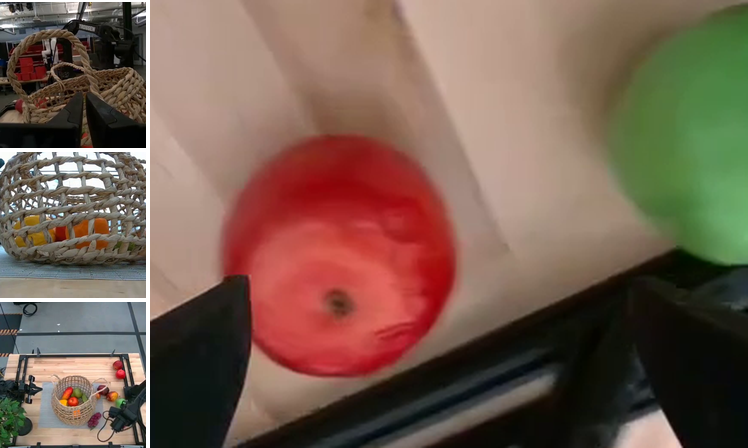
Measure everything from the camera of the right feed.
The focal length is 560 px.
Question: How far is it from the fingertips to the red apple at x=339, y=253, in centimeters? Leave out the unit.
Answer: 6.4

